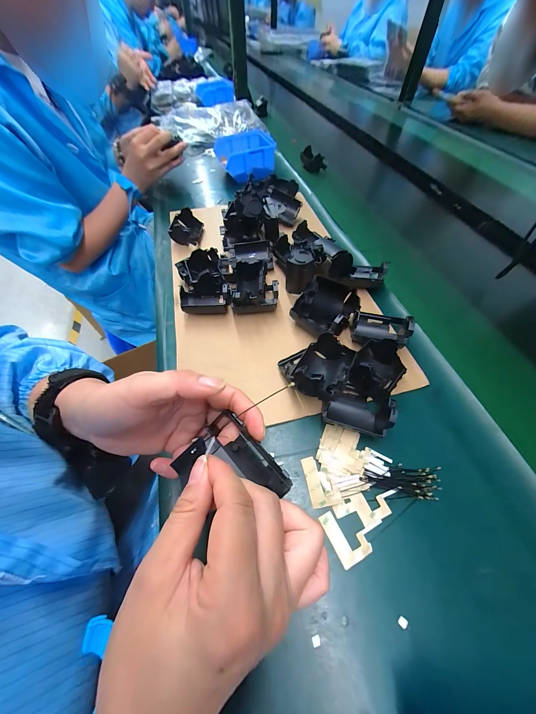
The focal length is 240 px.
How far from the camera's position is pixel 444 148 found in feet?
2.834

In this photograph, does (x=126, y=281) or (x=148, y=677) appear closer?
(x=148, y=677)

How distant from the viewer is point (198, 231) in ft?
1.612

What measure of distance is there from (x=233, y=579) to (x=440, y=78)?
1.830m

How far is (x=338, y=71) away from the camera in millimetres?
1400

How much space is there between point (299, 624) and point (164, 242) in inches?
23.22

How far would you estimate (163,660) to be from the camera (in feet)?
0.292

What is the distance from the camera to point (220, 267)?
15.00 inches

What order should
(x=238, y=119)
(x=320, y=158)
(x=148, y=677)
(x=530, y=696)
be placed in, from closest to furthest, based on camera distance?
(x=148, y=677) < (x=530, y=696) < (x=320, y=158) < (x=238, y=119)

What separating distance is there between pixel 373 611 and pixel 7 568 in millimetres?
249

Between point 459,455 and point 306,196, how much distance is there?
1.866 feet

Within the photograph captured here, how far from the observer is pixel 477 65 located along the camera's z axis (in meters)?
1.106

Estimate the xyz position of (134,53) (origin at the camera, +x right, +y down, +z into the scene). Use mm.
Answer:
(-560, -1276, 1030)

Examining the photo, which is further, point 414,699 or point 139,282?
point 139,282

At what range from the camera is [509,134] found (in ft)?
2.737

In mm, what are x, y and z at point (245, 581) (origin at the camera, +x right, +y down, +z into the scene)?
(-9, 89, 97)

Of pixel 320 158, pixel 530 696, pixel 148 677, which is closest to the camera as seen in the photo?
pixel 148 677

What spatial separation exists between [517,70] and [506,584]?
1.476 meters

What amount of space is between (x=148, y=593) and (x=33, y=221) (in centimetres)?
62.4

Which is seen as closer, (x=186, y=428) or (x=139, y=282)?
(x=186, y=428)

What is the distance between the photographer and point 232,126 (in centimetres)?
76.1

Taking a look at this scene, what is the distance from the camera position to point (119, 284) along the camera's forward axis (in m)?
0.649

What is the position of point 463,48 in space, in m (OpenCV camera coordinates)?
(0.928, -1.468, 1.164)
